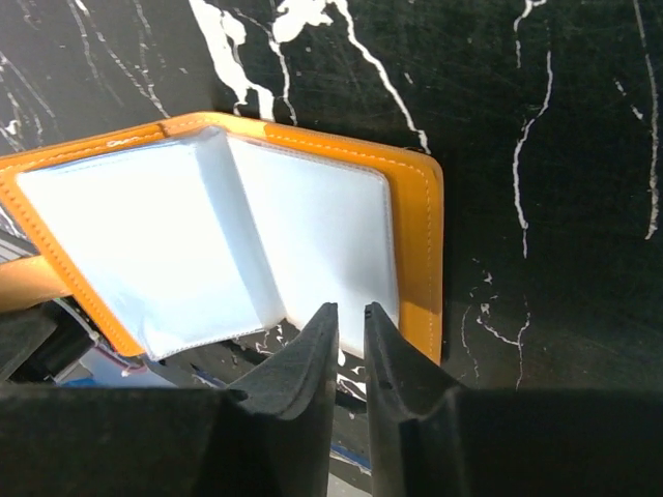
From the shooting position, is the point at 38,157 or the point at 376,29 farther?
the point at 38,157

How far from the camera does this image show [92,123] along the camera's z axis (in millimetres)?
205

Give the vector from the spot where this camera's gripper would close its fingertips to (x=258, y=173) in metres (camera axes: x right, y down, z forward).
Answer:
(-0.030, -0.046, 0.004)

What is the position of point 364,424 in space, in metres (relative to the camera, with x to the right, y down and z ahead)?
(0.020, 0.105, 0.267)

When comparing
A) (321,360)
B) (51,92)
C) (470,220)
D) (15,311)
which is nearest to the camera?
(321,360)

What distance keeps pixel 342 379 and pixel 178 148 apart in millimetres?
144

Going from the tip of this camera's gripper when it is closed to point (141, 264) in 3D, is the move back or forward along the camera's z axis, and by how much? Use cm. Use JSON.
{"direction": "forward", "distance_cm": 2.4}

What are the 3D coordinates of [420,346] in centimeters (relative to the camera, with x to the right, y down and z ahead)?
(3.3, 3.6, 16.3)

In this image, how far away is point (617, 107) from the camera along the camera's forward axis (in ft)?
0.278

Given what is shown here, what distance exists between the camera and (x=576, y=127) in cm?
9.2

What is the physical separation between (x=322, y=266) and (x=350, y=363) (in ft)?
0.244

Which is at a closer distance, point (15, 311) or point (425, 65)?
point (425, 65)

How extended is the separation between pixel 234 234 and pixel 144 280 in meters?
0.041

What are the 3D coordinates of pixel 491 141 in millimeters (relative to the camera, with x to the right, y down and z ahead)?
(38, -25, 104)

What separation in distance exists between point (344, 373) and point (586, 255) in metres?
0.146

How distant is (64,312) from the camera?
42.2 cm

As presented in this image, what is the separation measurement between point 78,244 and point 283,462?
0.440 feet

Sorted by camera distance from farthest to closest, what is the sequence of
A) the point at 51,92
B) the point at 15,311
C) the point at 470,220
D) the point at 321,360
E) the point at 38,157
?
1. the point at 51,92
2. the point at 15,311
3. the point at 38,157
4. the point at 470,220
5. the point at 321,360

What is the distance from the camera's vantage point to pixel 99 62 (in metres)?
0.172

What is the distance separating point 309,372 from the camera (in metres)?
0.091

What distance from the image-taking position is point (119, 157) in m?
0.148

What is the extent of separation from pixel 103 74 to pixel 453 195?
0.465ft

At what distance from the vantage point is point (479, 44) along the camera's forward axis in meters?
0.092

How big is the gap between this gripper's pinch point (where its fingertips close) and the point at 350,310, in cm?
2.0

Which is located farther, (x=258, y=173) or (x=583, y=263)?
(x=258, y=173)

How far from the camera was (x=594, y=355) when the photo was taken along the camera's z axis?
129mm

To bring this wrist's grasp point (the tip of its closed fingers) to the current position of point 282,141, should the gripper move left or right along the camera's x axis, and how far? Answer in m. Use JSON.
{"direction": "left", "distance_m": 0.021}
